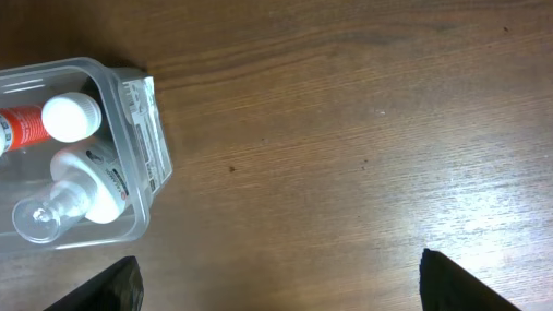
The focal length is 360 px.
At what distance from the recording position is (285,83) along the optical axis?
1.040 feet

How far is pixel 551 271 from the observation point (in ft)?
1.171

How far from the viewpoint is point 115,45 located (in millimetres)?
315

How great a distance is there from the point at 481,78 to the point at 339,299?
10.07 inches

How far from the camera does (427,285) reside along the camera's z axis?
92 mm

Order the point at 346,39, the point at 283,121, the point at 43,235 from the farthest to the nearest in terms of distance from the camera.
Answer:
1. the point at 283,121
2. the point at 346,39
3. the point at 43,235

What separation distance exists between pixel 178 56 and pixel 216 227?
0.172 m

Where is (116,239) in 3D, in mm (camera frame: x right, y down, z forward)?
(-118, 62, 258)

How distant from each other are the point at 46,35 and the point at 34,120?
132mm

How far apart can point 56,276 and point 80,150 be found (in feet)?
0.750

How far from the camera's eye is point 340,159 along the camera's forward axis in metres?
0.335

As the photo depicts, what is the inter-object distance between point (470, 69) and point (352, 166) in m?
0.131

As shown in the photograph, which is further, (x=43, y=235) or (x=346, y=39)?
(x=346, y=39)

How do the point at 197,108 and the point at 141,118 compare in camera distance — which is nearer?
the point at 141,118

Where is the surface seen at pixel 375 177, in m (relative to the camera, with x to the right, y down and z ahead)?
(0.094, 0.021, 0.338)

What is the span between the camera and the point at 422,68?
307mm

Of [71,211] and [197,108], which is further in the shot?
[197,108]

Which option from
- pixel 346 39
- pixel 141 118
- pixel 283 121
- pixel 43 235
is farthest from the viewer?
pixel 283 121

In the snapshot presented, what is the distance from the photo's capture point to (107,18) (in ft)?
1.011

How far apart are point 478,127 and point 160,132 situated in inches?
11.31

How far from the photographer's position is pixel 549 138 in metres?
0.319

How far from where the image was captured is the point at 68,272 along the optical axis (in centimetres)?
38.9

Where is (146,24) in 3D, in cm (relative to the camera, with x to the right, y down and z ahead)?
(-11.6, -11.7, 30.8)
